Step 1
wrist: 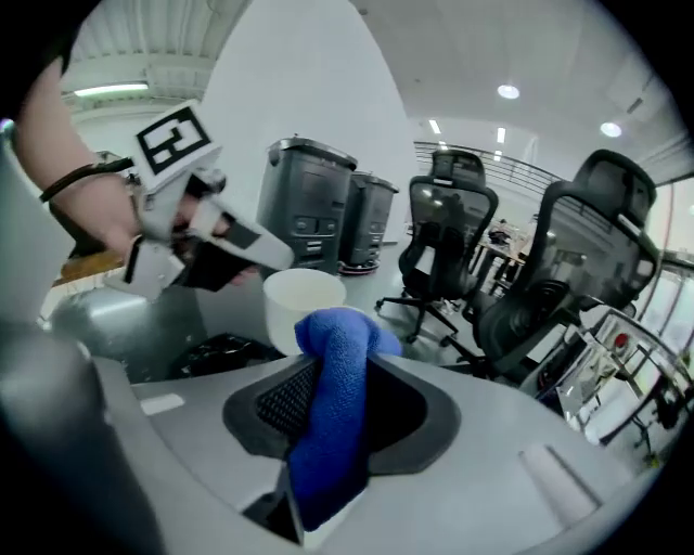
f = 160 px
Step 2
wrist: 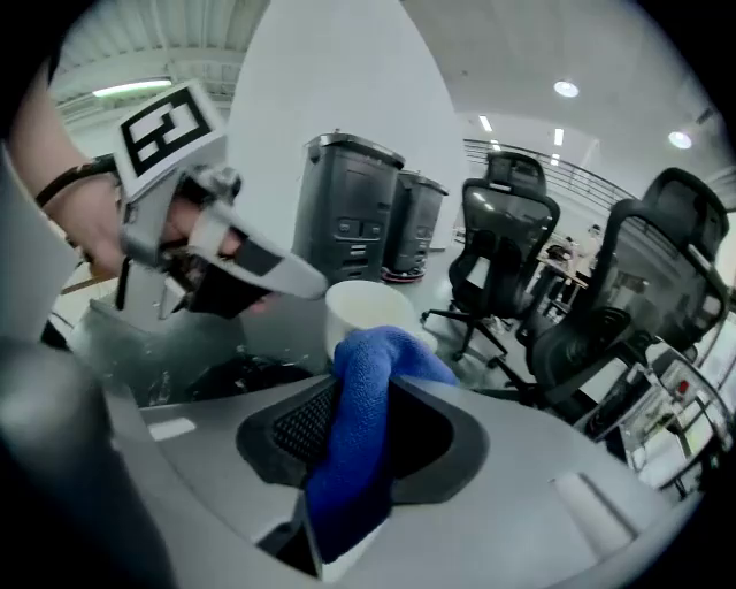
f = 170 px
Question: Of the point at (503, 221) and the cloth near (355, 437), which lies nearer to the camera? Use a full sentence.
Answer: Of the point at (503, 221) and the cloth near (355, 437), the camera is closer to the cloth near (355, 437).

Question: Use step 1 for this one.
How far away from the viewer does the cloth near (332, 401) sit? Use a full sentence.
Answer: Measured from the camera, the cloth near (332, 401) is 8cm away.

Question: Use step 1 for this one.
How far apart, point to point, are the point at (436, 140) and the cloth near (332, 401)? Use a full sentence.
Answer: The point at (436, 140) and the cloth near (332, 401) sit about 679cm from each other.

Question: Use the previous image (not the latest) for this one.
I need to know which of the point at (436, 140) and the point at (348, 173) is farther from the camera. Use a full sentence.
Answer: Of the point at (436, 140) and the point at (348, 173), the camera is farther from the point at (436, 140).

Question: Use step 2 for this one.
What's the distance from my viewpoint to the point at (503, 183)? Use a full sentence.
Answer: The image puts the point at (503, 183) at a depth of 55cm.

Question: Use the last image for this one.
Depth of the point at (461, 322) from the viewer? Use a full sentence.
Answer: The distance from the camera to the point at (461, 322) is 131cm.

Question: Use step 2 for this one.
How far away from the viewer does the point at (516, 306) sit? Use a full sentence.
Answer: Seen from the camera, the point at (516, 306) lies at a depth of 73cm.

